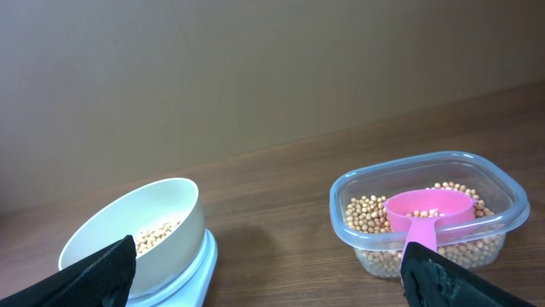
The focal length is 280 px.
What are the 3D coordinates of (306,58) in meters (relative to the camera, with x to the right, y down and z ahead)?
(0.074, -0.188, 0.551)

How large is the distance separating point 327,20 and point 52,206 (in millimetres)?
849

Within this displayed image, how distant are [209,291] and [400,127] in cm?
44.3

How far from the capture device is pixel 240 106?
61.0cm

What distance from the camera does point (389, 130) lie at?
21.40 inches

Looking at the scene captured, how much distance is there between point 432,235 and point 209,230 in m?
0.323

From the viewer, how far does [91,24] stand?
0.562 meters

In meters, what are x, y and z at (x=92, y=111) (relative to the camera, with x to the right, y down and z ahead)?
(-0.422, -0.099, 0.652)

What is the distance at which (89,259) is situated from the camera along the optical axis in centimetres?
7.4

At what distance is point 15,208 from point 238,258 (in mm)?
861

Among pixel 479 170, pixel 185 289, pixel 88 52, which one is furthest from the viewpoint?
pixel 88 52

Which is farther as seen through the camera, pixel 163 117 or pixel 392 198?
pixel 163 117

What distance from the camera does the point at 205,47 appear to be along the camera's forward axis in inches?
22.04

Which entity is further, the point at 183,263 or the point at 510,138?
the point at 510,138

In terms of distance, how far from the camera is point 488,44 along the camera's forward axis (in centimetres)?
50.8

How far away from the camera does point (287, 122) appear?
2.024ft

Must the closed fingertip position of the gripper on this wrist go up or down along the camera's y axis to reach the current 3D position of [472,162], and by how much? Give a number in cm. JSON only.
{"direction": "up", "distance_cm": 2.5}

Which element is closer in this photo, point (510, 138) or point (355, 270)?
point (355, 270)

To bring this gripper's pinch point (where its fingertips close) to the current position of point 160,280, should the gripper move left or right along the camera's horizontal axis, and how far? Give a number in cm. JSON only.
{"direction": "left", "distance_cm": 11.5}

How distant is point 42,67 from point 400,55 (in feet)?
2.528

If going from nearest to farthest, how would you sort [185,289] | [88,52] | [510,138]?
[185,289]
[510,138]
[88,52]

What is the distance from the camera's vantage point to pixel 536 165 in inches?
13.51

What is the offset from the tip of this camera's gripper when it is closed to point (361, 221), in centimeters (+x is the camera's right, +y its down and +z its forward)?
(10.1, 4.0, 20.8)

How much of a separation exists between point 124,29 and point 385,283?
2.070 feet

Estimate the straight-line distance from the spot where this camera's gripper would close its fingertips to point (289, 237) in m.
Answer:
0.286

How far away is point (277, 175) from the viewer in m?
0.525

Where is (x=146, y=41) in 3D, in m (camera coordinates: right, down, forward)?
(-0.254, -0.230, 0.566)
